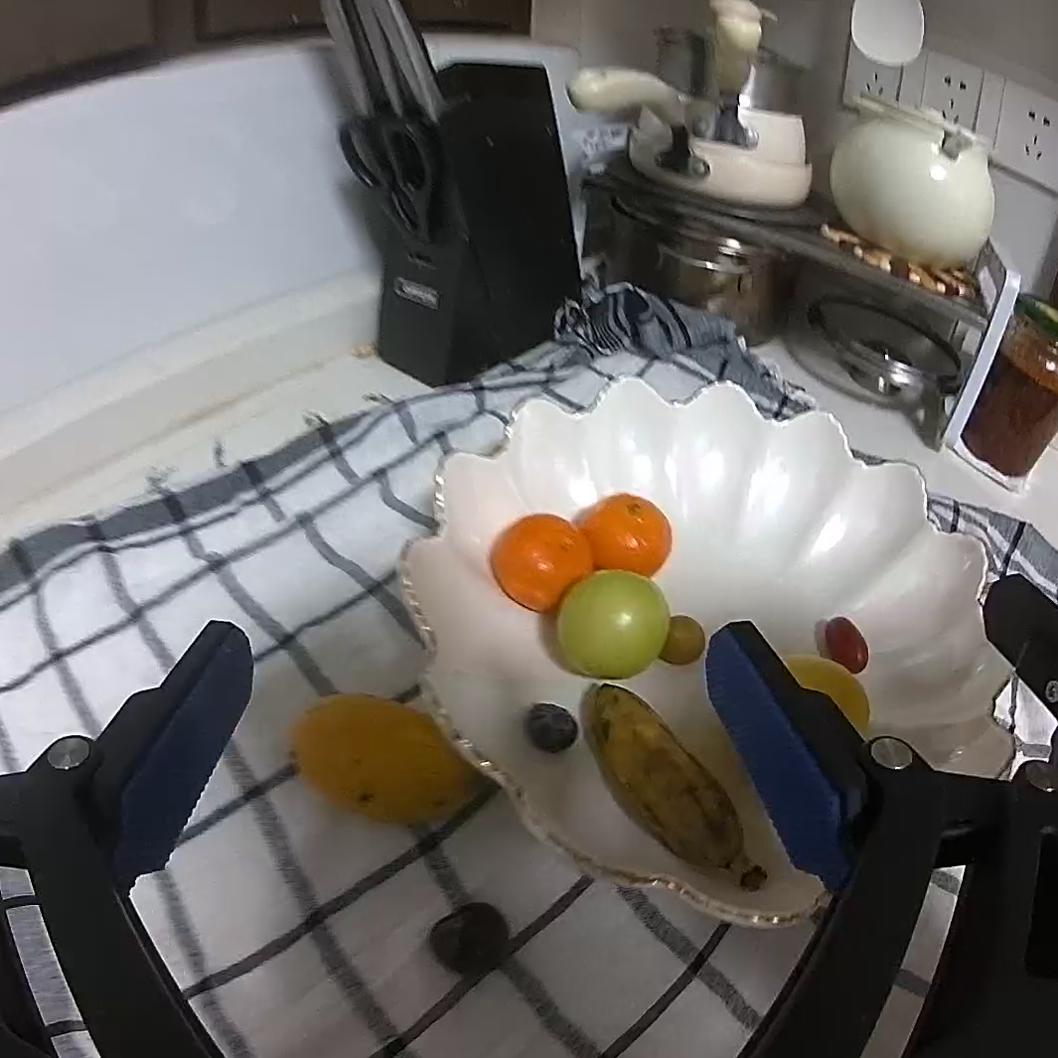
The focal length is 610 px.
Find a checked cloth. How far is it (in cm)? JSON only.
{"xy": [109, 580], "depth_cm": 29.3}
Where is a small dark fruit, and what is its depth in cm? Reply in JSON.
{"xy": [551, 726], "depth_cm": 22.7}
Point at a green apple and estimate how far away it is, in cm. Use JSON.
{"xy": [613, 625], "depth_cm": 23.6}
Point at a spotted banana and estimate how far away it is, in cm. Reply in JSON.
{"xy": [671, 784], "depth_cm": 18.9}
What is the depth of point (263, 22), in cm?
36.1
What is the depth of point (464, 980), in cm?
16.1
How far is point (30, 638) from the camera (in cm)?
26.0
